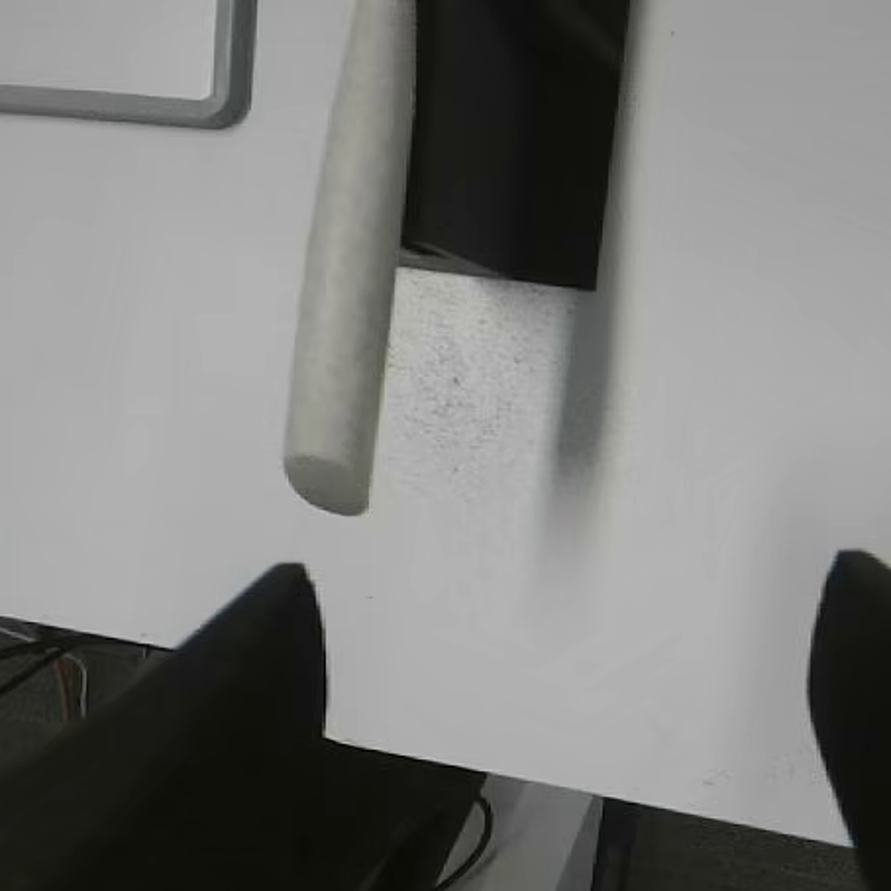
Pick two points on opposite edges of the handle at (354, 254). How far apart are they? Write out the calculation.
Real size ≈ 2.0 cm
Edge pixels: (308, 249), (399, 260)
Apparent size = √((399 − 308)² + (260 − 249)²) = 92 px
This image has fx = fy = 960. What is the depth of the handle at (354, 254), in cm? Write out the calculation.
Depth = focal length × real size ÷ apparent size = 960 × 2.0 ÷ 92 = 20.9 cm
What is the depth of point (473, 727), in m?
0.365
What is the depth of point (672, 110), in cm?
33.8
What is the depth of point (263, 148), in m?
0.360
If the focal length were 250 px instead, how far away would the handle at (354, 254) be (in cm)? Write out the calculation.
Depth = focal length × real size ÷ apparent size = 250 × 2.0 ÷ 92 = 5.4 cm
